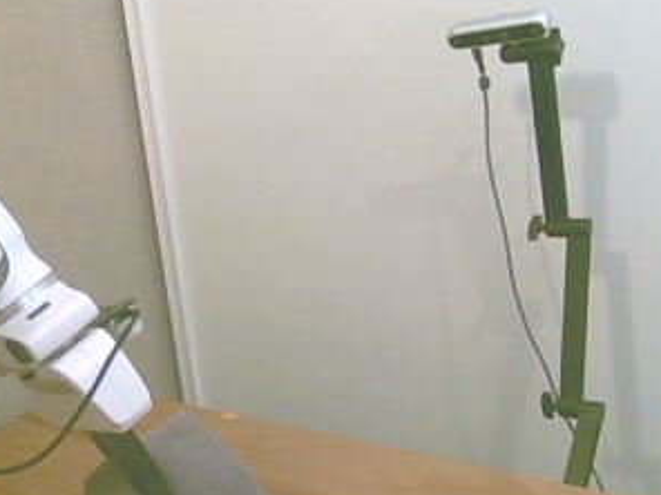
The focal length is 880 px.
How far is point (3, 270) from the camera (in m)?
0.650
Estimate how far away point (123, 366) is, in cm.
66.5
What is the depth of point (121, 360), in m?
0.665
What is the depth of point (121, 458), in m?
0.740
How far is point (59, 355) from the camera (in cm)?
66.2
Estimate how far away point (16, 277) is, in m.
0.691
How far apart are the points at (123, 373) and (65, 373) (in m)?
0.043
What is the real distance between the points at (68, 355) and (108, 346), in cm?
3.0
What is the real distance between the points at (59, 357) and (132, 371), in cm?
5.6
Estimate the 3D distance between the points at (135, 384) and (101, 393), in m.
0.027
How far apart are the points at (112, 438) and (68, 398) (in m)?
0.052
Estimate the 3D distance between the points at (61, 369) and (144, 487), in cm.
15.7
